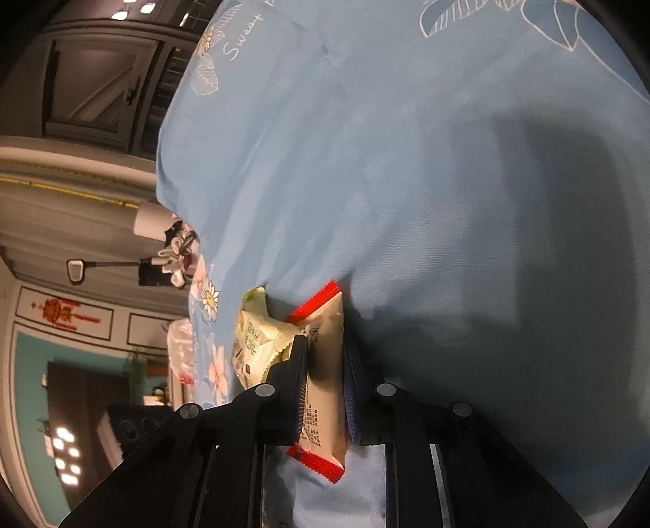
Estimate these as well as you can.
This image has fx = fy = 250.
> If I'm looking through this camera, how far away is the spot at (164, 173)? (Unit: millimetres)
462mm.
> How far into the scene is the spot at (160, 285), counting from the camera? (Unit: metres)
1.126m.
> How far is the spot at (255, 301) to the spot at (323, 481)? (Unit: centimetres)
14.0cm.
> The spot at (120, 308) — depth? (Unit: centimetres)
173.1cm.
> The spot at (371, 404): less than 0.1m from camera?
Yes.
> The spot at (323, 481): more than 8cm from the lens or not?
Yes.
